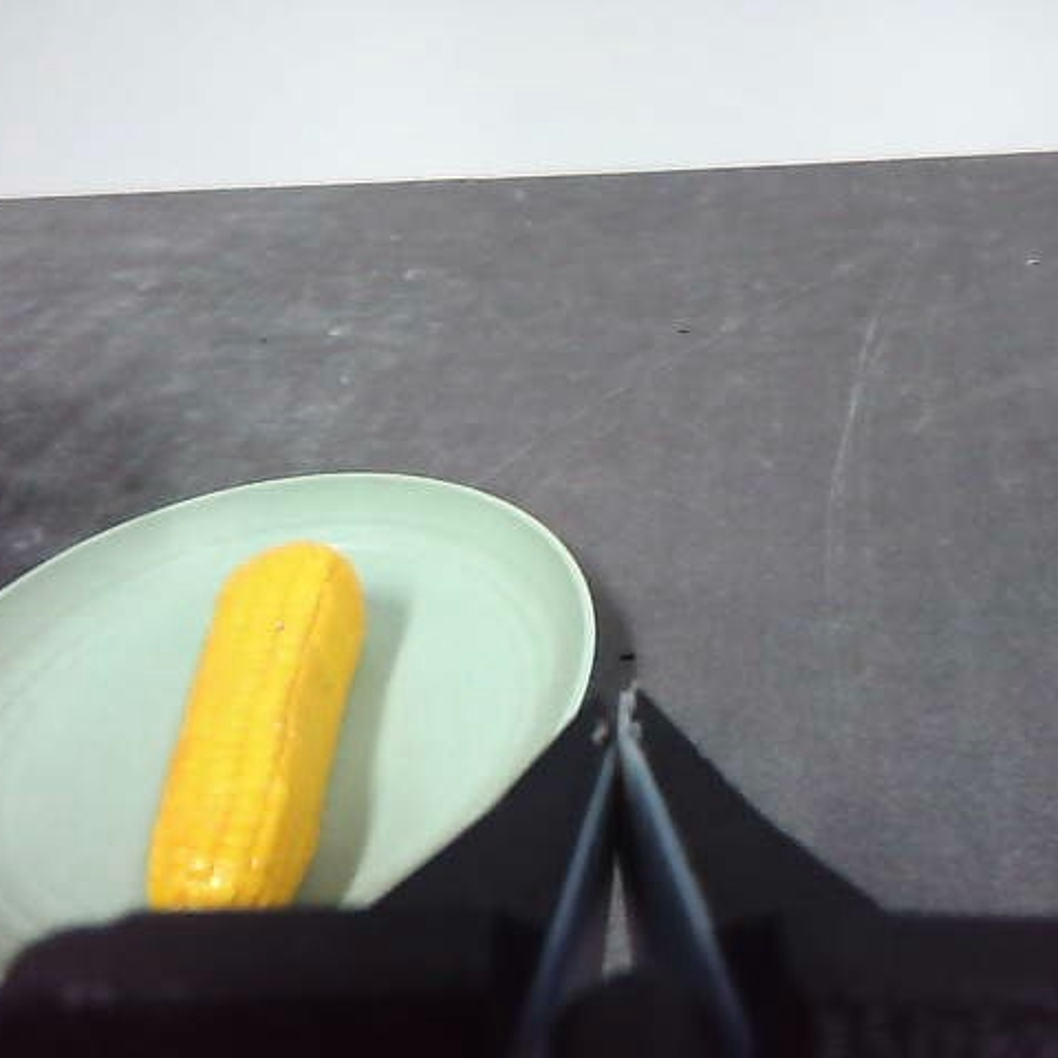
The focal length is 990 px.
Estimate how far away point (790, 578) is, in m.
0.337
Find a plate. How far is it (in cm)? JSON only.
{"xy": [40, 715], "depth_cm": 30.1}
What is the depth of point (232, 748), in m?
0.240
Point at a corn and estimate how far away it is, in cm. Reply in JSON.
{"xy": [245, 783], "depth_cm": 23.3}
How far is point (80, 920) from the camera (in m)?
0.243
